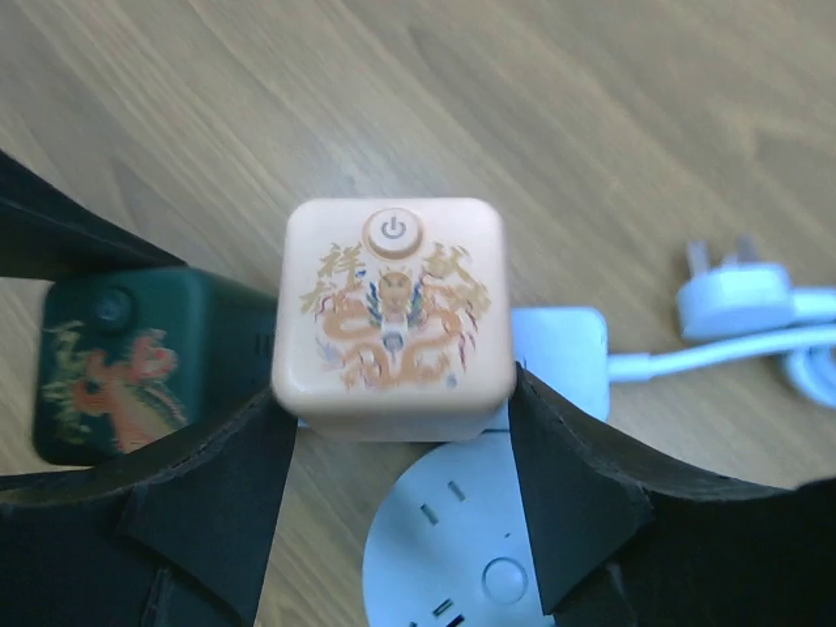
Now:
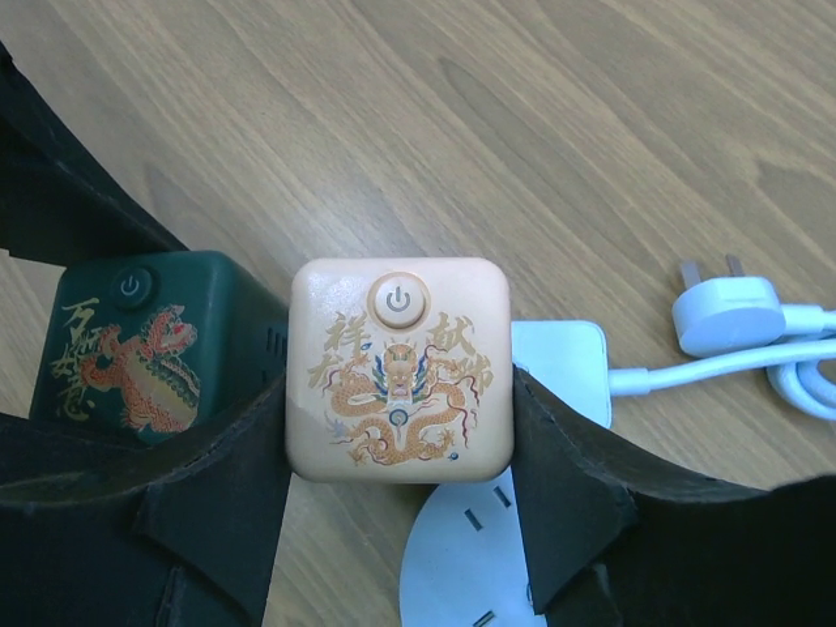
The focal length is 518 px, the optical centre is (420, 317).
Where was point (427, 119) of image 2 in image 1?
[398, 98]
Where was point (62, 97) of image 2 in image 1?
[23, 92]
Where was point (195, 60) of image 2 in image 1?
[154, 44]
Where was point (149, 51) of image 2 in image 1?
[107, 36]
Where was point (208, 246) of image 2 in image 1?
[183, 252]
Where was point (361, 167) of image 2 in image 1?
[331, 156]
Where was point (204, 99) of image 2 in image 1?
[167, 88]
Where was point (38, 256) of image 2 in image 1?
moved
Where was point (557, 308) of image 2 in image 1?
[536, 300]
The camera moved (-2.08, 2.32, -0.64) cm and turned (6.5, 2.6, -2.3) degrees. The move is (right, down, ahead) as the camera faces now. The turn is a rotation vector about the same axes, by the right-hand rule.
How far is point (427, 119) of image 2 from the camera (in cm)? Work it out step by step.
In image 1: (398, 98)
Lens distortion: small
Corrected for the turn = (398, 98) rotated by (-6.5, -2.6, 2.3) degrees = (383, 163)
Parallax in x = 383 - 427 = -44 px
Pixels from centre = 383 - 420 = -37 px
Depth = (focal length * move right - pixels from centre * move ahead) / parallax = (518 * (-2.08) - (-37) * (-0.64)) / (-44) = (-1077.44 - 23.68) / (-44) = -1101.12 / (-44) = 25.0 cm
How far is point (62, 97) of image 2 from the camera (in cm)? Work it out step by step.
In image 1: (23, 92)
Lens distortion: small
Corrected for the turn = (23, 92) rotated by (-6.5, -2.6, 2.3) degrees = (11, 136)
Parallax in x = 11 - 62 = -51 px
Pixels from centre = 11 - 420 = -409 px
Depth = (focal length * move right - pixels from centre * move ahead) / parallax = (518 * (-2.08) - (-409) * (-0.64)) / (-51) = (-1077.44 - 261.76) / (-51) = -1339.2 / (-51) = 26.3 cm
